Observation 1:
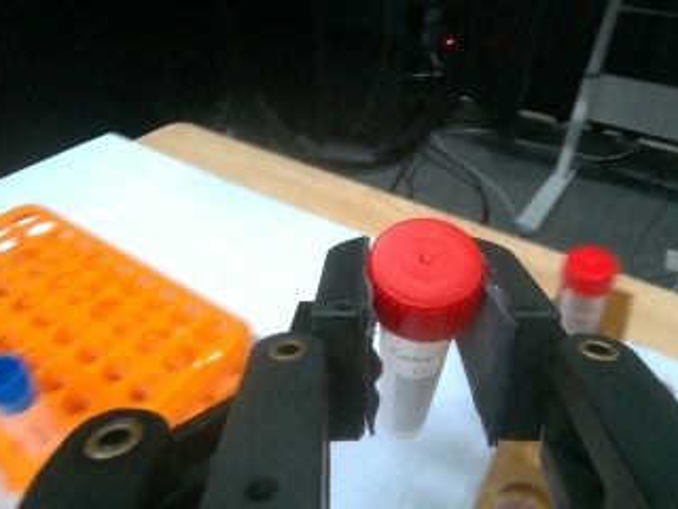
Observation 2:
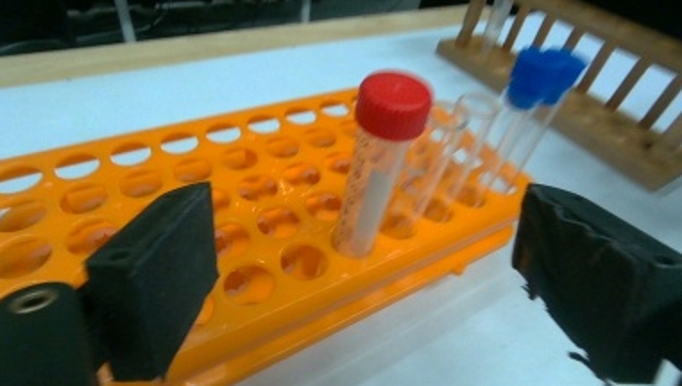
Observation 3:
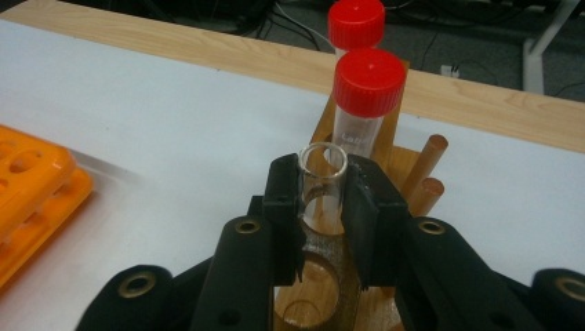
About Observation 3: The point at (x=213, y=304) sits 48mm from the camera.
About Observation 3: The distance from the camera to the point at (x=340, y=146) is 95mm.
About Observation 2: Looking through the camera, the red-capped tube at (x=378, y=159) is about 116mm away.
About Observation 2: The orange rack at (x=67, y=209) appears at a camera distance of 155mm.
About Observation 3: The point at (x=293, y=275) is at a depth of 81mm.
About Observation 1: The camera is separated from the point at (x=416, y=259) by 87mm.
